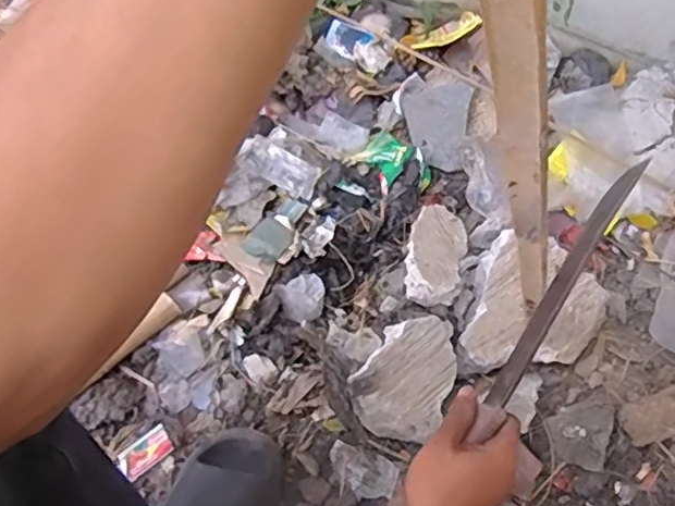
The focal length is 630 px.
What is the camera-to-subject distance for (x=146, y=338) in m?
0.878

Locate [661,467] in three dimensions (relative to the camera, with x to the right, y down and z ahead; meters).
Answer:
(0.424, 0.281, 0.756)

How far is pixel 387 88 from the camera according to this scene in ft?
3.490

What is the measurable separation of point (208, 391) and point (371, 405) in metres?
0.229

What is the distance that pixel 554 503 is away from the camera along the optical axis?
75.1 centimetres

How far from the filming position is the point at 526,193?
1.430ft

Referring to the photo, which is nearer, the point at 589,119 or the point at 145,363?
the point at 145,363

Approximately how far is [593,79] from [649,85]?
0.294 ft

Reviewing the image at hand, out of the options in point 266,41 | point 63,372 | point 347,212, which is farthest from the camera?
point 347,212

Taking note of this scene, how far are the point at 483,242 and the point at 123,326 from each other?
2.424 feet

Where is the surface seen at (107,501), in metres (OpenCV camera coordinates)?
(-0.183, 0.203, 0.536)

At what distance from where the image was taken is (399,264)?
0.924 m

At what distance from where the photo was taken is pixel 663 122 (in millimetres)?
953

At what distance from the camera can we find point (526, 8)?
251 mm

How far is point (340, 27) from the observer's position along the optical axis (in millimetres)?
1114

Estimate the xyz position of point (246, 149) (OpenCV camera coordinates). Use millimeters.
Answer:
(-128, -152, 982)

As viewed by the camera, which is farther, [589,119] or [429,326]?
[589,119]

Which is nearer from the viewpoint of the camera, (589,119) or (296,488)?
(296,488)

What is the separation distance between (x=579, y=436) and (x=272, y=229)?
1.723ft

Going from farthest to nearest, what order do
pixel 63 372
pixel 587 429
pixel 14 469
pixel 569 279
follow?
pixel 587 429 → pixel 569 279 → pixel 14 469 → pixel 63 372

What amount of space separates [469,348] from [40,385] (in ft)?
2.151

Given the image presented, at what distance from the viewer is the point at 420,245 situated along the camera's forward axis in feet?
2.899

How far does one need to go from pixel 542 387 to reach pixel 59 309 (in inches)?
28.74
